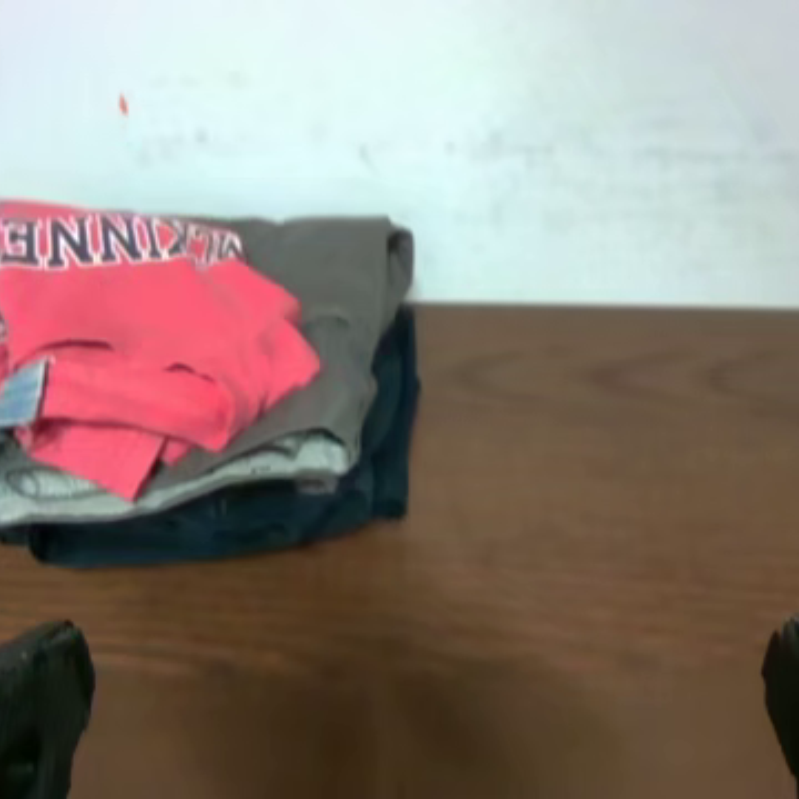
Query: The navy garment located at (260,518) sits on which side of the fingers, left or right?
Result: left
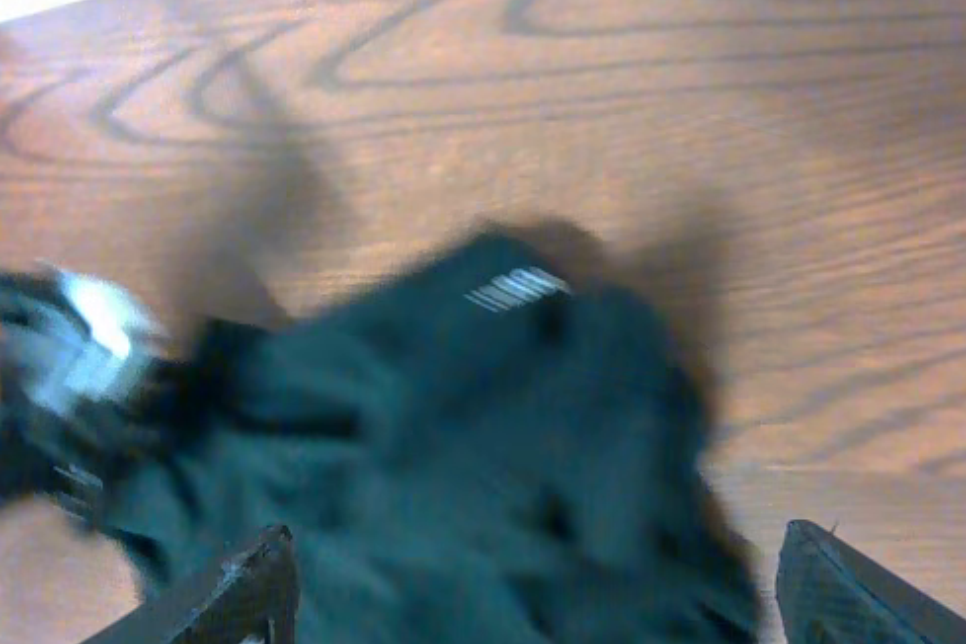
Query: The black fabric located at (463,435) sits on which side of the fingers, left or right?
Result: left
